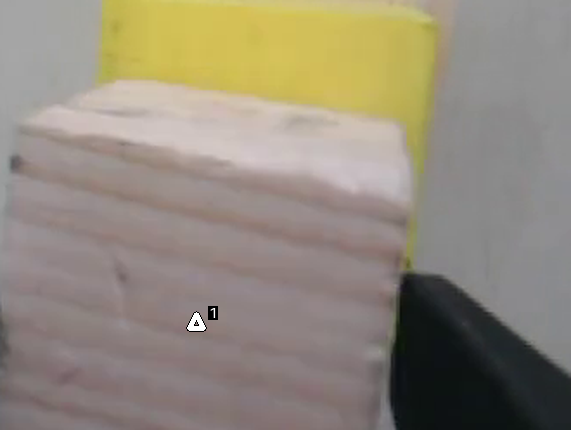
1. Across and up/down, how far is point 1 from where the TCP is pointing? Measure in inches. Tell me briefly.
Depth aside, aligning with point 1 needs a move of 0.0in to the right and 0.5in up.
